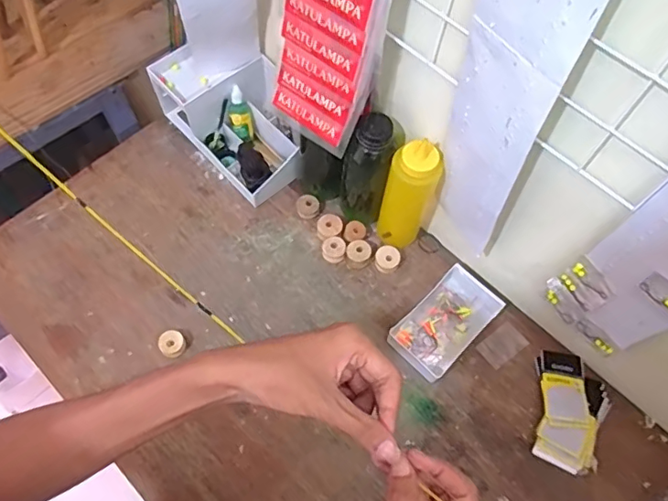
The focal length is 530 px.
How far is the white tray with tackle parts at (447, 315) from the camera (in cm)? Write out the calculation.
Opposite edges: (480, 282), (407, 362)
True size ≈ 14.2 cm
Apparent size = √((480 − 407)² + (362 − 282)²) = 108 px
Depth = focal length × true size ÷ apparent size = 530 × 14.2 ÷ 108 = 69.7 cm
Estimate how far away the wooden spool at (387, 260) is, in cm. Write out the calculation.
Opposite edges: (387, 245), (387, 272)
True size ≈ 3.8 cm
Apparent size = 272 − 245 = 27 px
Depth = focal length × true size ÷ apparent size = 530 × 3.8 ÷ 27 = 74.6 cm
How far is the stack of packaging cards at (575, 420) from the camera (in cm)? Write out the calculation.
Opposite edges: (574, 354), (568, 472)
True size ≈ 14.6 cm
Apparent size = √((574 − 568)² + (472 − 354)²) = 118 px
Depth = focal length × true size ÷ apparent size = 530 × 14.6 ÷ 118 = 65.6 cm
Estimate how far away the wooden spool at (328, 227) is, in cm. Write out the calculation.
Opposite edges: (324, 213), (324, 239)
True size ≈ 3.7 cm
Apparent size = 239 − 213 = 26 px
Depth = focal length × true size ÷ apparent size = 530 × 3.7 ÷ 26 = 75.4 cm
